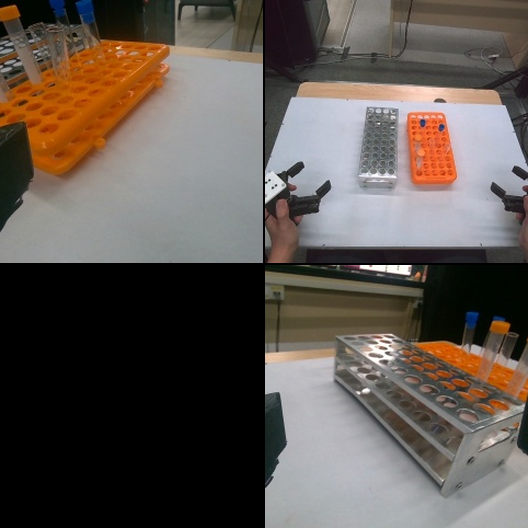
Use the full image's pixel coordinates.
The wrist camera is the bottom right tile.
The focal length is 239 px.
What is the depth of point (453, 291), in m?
1.501
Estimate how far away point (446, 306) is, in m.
1.520
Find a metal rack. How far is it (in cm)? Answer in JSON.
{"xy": [423, 401], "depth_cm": 21.3}
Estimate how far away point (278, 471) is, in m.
0.211
